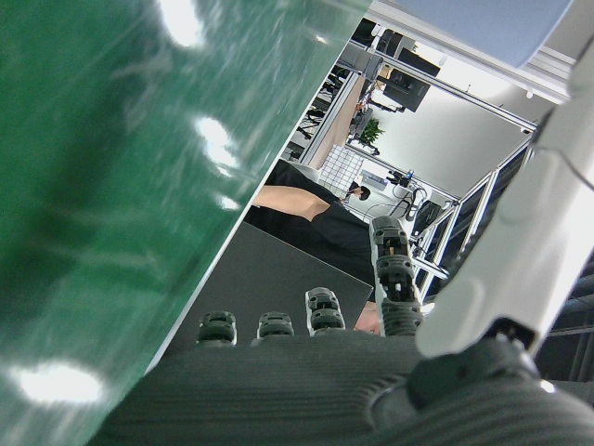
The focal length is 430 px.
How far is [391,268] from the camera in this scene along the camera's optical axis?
0.675 feet

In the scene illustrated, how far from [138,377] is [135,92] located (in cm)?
19.1

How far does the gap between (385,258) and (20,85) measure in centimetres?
17.3

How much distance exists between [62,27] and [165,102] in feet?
0.138

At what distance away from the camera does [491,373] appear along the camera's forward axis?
0.216 feet

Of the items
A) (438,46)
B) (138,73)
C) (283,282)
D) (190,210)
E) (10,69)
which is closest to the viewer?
(10,69)

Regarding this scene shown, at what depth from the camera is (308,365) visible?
8.5 cm

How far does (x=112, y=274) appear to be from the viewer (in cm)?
13.1

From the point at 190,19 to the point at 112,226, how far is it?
0.182 feet

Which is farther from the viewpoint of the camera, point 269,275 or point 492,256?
point 269,275

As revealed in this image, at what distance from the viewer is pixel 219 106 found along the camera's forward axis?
144mm

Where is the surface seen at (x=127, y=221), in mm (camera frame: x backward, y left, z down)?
(-121, 48, -1)

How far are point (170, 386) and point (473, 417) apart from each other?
5.3 cm

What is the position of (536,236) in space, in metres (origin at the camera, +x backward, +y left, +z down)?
(-0.071, -0.039, 0.002)

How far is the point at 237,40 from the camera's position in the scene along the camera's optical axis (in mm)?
130

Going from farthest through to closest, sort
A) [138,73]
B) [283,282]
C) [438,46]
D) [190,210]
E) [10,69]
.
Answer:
[438,46]
[283,282]
[190,210]
[138,73]
[10,69]

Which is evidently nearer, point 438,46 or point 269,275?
point 269,275

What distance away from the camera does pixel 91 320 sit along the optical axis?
0.132 m

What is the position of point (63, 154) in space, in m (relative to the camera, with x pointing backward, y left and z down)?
(-0.080, 0.044, -0.013)

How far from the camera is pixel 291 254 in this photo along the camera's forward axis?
1.851 feet

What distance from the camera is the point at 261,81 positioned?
17.6 cm

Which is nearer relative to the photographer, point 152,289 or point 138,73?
point 138,73
